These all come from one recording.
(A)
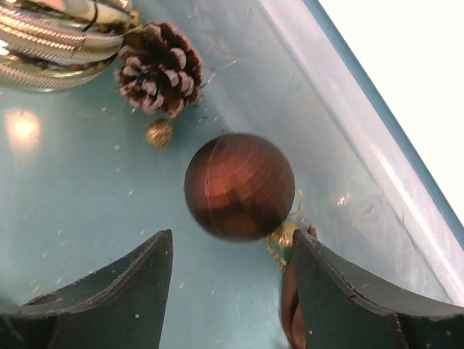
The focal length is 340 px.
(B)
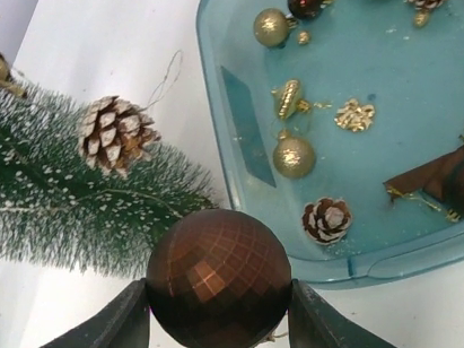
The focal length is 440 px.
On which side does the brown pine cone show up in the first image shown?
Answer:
left
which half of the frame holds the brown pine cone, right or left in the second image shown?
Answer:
right
